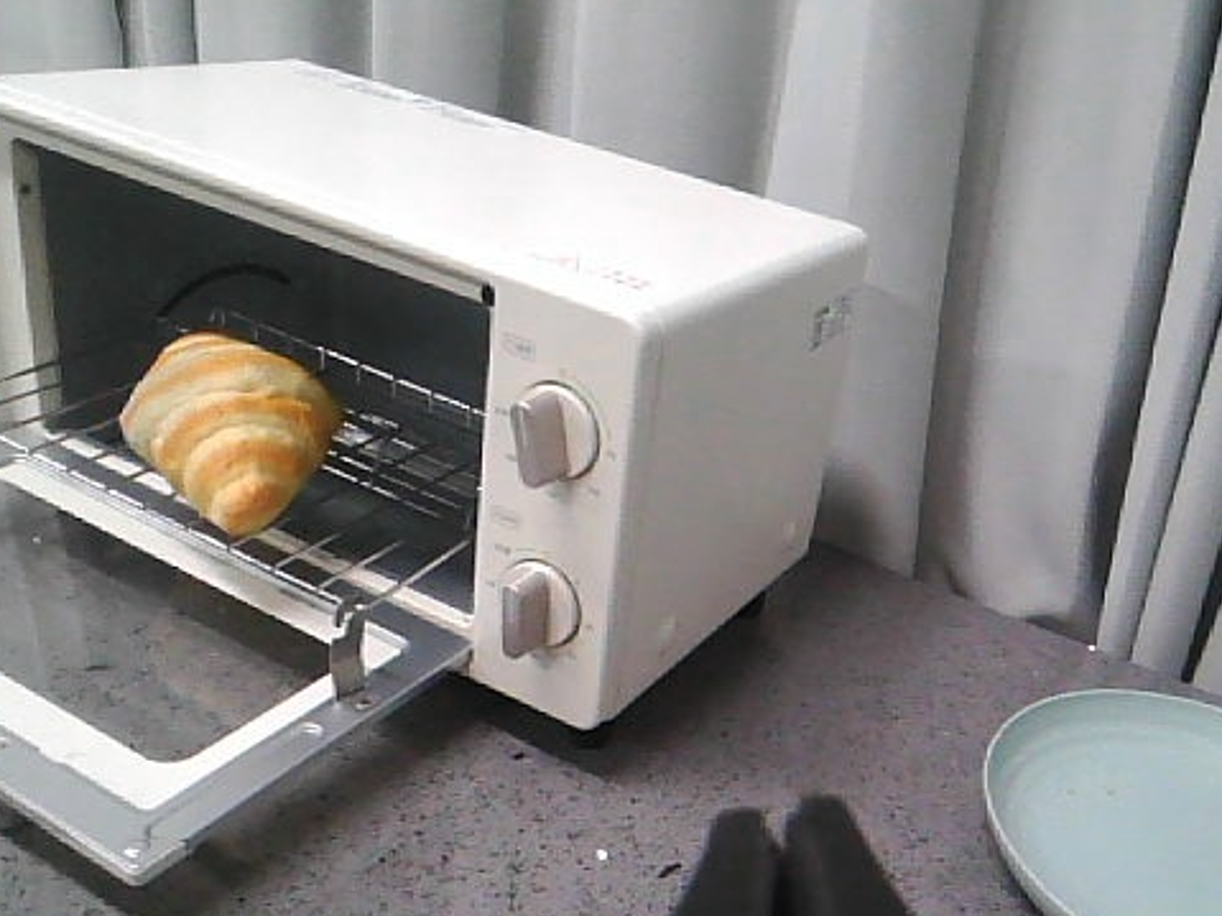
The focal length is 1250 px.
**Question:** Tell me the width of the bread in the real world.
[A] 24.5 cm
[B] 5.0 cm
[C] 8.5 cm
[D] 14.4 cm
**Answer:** C

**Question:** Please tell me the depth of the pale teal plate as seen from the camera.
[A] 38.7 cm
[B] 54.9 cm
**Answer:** B

